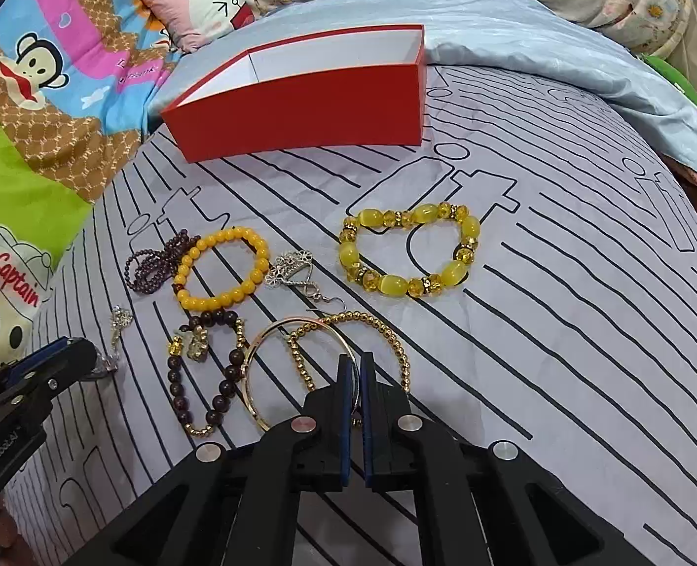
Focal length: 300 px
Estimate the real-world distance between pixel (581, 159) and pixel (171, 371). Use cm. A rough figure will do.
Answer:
around 32 centimetres
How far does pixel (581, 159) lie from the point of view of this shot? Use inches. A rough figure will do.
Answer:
around 7 inches
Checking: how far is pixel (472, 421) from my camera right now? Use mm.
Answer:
around 108 millimetres
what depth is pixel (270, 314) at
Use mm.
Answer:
around 153 millimetres
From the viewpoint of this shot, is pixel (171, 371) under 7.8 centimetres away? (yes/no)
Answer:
no
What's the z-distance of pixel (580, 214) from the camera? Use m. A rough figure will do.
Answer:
around 0.15 metres
